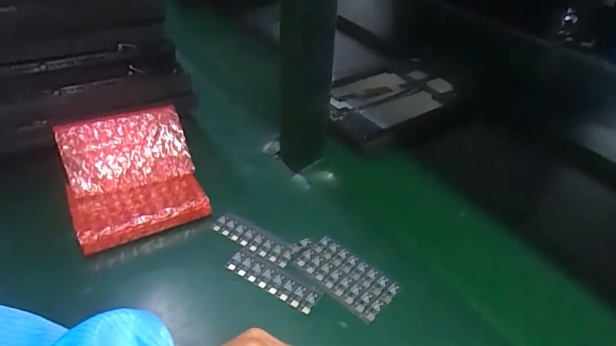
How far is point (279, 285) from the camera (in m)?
0.383
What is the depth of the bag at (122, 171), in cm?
43.8
